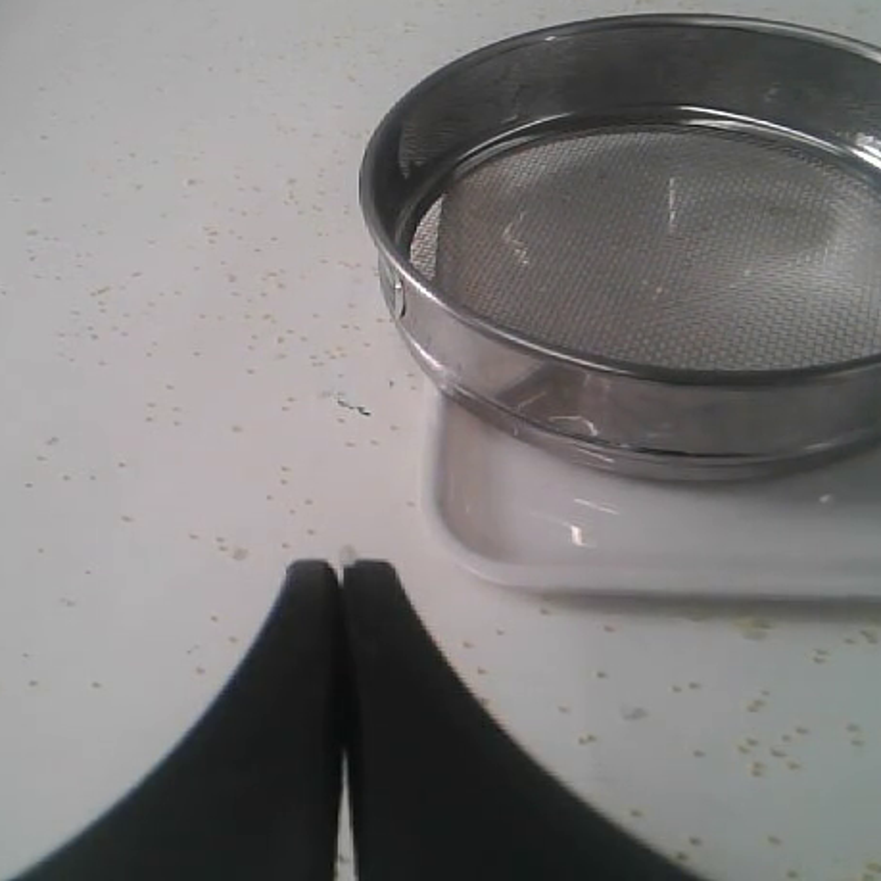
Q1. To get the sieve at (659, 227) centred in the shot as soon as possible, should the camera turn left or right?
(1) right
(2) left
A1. (1)

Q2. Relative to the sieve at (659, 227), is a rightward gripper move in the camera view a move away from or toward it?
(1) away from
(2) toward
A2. (2)

